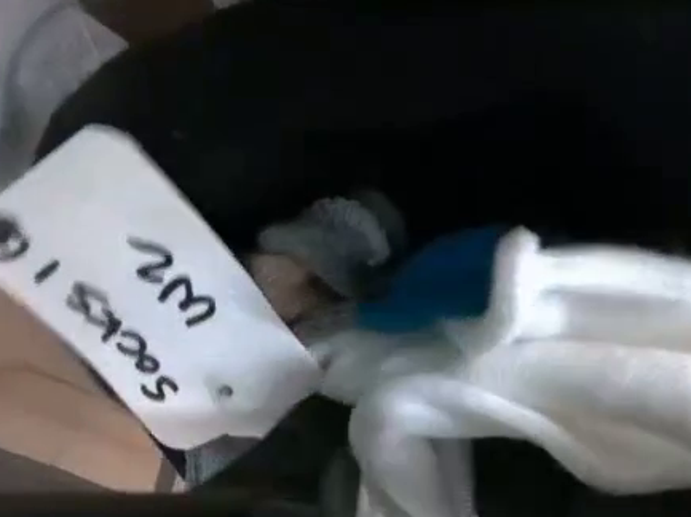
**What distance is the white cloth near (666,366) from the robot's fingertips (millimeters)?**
53mm

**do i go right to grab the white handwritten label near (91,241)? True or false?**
False

